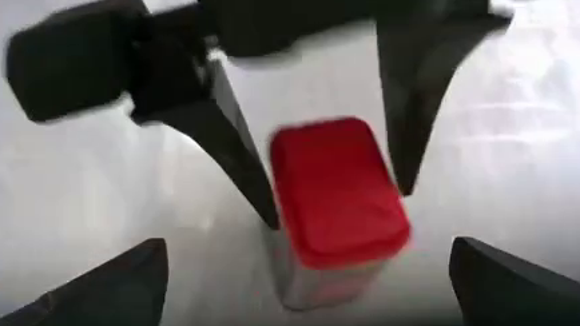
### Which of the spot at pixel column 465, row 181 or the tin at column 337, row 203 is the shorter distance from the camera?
tin at column 337, row 203

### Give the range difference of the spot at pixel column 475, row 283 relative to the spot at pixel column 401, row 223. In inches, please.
-2.6

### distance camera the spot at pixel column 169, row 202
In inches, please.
10.0

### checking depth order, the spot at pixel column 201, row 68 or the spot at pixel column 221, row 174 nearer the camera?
spot at pixel column 201, row 68

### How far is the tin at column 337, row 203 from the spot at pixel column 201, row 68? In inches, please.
2.7

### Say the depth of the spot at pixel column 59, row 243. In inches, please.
9.2

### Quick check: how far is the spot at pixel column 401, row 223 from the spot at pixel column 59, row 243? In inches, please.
7.2

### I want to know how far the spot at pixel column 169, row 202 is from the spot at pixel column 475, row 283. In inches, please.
7.6

